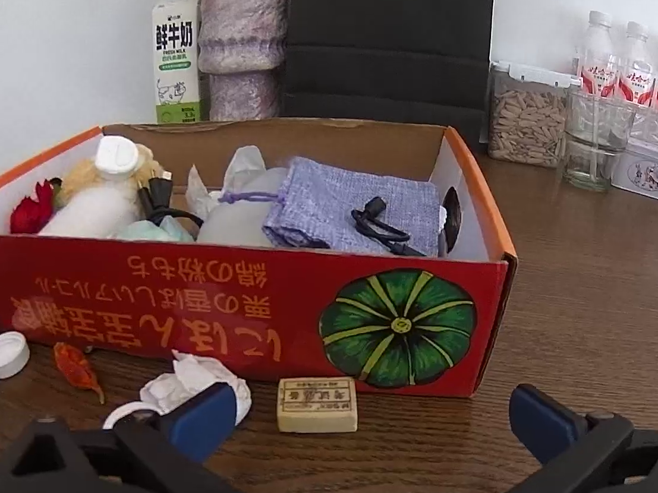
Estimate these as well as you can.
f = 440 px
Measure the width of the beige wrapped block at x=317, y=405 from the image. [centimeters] 3.2
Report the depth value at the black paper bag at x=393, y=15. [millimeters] 462
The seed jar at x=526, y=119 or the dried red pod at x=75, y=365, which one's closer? dried red pod
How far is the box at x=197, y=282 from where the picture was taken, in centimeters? 15.9
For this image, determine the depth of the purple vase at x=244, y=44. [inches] 19.5
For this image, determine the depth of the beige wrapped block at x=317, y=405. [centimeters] 16.7
